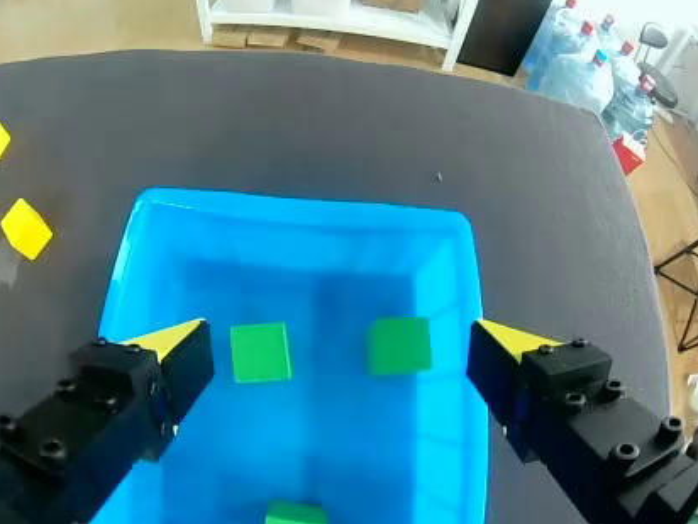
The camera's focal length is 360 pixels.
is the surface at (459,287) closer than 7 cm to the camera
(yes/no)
No

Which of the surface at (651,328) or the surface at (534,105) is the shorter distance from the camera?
surface at (651,328)

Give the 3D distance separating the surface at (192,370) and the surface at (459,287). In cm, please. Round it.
12

